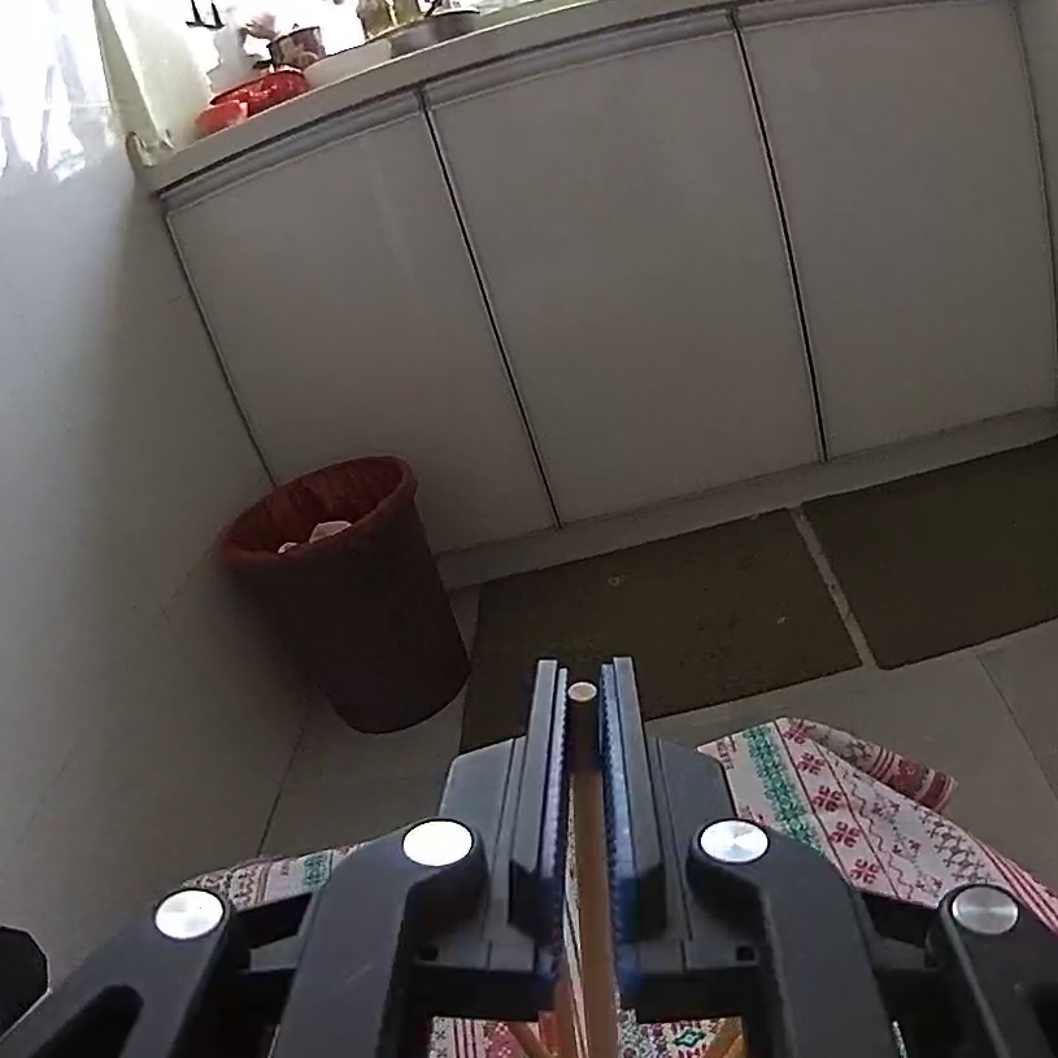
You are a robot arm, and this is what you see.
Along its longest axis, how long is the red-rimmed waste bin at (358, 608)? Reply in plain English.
I'd guess 36.2 centimetres.
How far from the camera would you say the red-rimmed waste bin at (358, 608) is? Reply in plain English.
The camera is 90.2 centimetres from the red-rimmed waste bin at (358, 608).
